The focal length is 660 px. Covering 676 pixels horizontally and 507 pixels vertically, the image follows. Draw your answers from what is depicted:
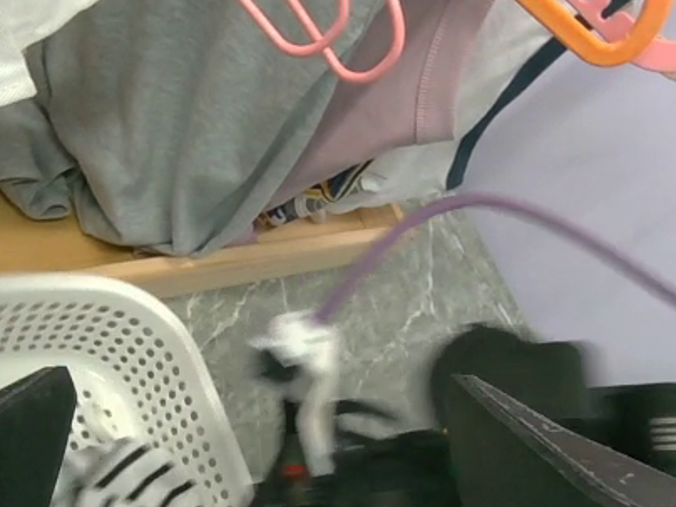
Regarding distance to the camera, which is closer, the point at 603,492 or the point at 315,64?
the point at 603,492

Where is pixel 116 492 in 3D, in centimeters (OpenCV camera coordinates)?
(-13.3, 14.3, 37.2)

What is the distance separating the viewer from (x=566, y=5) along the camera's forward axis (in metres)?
0.365

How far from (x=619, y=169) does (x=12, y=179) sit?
27.65 inches

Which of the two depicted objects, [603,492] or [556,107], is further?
[556,107]

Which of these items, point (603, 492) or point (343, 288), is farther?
point (343, 288)

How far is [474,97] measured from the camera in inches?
20.19

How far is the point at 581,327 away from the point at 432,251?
229 mm

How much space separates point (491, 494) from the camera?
11.6 cm

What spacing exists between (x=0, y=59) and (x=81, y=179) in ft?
1.013

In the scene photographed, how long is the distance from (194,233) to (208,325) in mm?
109

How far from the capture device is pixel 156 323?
1.478ft

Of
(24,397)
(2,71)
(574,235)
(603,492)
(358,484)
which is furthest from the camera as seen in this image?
(574,235)

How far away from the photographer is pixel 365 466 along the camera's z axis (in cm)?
31.0

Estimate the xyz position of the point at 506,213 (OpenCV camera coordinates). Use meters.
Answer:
(0.237, -0.055, 0.959)

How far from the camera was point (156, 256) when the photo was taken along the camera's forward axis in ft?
1.711

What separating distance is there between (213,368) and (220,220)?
0.138 meters

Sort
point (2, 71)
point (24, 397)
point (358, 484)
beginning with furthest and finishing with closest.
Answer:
point (358, 484), point (2, 71), point (24, 397)

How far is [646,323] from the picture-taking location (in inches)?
32.98

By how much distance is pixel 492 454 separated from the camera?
0.382 ft

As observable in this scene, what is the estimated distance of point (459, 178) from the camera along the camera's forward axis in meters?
0.598

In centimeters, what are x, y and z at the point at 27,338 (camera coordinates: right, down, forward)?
(-21.7, 5.9, 43.9)

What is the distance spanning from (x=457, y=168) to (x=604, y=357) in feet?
1.421
